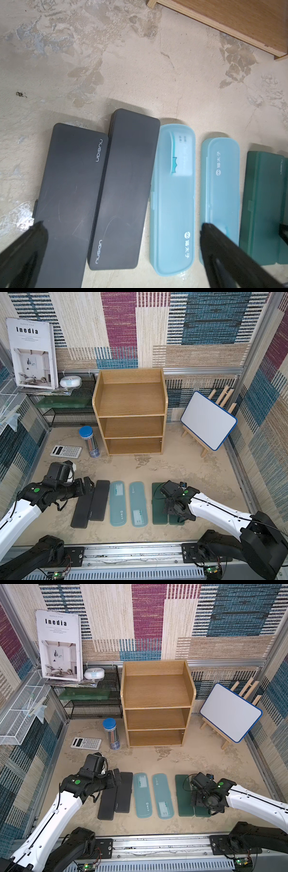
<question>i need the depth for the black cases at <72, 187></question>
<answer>About 7.6 inches.</answer>
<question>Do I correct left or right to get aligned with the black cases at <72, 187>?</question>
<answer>Easy: left.</answer>
